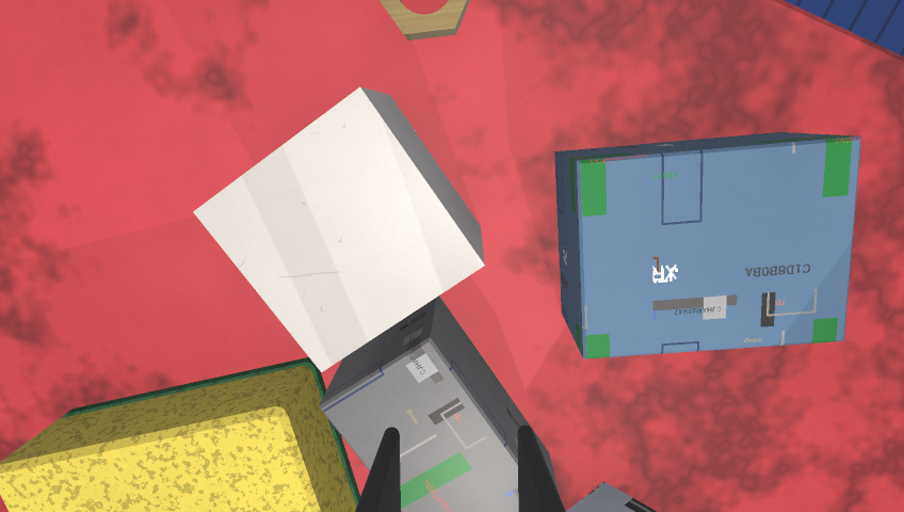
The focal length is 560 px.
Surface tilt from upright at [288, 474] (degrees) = 90
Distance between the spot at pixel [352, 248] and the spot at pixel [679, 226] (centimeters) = 8.4
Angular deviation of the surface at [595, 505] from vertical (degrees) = 0
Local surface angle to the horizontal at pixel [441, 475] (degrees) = 0
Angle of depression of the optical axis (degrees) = 76
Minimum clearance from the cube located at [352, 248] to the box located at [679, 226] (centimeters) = 2.5
